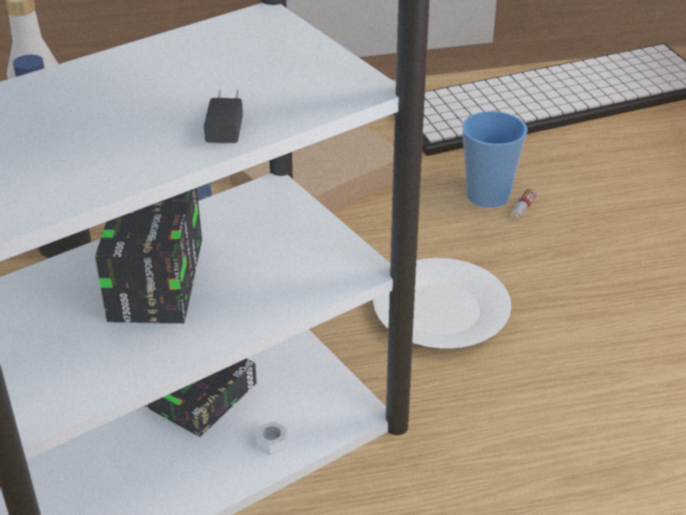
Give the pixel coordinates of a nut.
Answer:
(271, 432)

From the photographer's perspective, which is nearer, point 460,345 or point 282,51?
point 282,51

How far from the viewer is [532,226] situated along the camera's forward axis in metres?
1.286

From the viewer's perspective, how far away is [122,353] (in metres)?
0.855

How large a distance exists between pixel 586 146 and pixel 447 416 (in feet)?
1.679

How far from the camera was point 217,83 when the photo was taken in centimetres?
83.1

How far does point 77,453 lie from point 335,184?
454 mm

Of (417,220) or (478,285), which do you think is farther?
(478,285)

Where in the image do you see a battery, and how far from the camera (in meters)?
(523,204), 1.295 meters

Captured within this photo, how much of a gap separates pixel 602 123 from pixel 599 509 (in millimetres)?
642

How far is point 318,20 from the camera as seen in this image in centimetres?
334.3

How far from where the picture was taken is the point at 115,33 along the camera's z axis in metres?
3.584

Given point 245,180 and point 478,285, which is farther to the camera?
point 245,180

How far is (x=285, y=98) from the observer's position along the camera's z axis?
0.814 m

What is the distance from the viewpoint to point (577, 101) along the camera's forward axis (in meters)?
1.473

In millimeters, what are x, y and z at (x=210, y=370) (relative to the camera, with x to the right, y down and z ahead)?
(-101, 86, 851)

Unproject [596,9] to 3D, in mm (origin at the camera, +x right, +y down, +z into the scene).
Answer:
(843, -823, 3708)

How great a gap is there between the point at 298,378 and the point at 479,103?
1.812 feet

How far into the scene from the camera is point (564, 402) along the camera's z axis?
1.067 m
